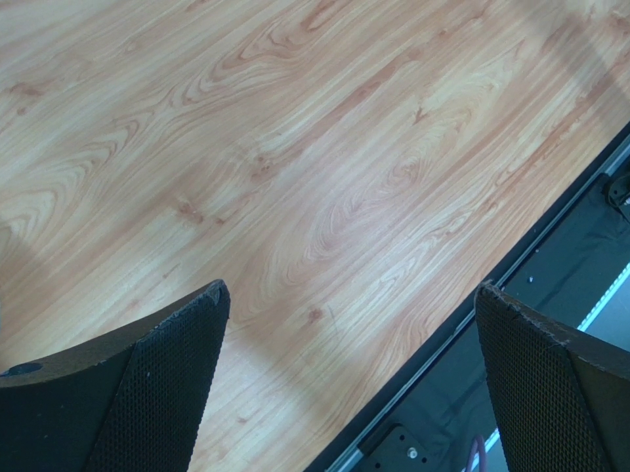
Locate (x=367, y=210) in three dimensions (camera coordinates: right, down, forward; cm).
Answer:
(6.0, -2.9, 48.3)

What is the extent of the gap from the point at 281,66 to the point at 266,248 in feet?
0.65

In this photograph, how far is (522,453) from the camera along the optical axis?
0.10m

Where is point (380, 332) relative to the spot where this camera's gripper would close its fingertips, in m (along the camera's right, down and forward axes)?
(0.062, 0.090, 0.332)

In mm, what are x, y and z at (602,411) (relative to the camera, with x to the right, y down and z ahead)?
(50, 30, 69)

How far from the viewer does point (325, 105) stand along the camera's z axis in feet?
1.57

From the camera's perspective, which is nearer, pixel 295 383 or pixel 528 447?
pixel 528 447

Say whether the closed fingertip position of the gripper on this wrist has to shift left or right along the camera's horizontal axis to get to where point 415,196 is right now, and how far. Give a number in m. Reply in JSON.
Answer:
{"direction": "right", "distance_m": 0.106}

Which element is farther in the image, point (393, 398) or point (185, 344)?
point (393, 398)

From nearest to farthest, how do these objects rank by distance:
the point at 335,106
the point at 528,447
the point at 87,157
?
the point at 528,447 < the point at 87,157 < the point at 335,106

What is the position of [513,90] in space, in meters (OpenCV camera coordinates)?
(0.256, -0.189, 0.529)

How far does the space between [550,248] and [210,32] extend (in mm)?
479

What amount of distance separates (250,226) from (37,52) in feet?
0.84

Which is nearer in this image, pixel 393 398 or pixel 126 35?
pixel 126 35

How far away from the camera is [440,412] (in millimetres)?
488

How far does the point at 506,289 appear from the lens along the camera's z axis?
51.4 centimetres

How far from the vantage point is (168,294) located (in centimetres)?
43.7

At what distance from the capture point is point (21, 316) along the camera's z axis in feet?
1.35

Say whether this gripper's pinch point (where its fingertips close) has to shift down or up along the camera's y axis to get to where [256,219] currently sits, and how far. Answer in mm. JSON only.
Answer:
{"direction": "up", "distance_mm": 38}

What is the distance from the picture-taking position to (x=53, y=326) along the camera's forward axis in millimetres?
416

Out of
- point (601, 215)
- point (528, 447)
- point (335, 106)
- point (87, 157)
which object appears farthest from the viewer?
point (601, 215)

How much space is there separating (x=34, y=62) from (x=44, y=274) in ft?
0.65

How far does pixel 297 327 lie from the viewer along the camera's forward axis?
46.2 centimetres

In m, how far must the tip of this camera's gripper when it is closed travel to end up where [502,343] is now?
0.05

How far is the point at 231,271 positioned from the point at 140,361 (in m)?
0.36

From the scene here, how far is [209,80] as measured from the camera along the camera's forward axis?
0.45 metres

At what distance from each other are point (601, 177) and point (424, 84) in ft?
0.94
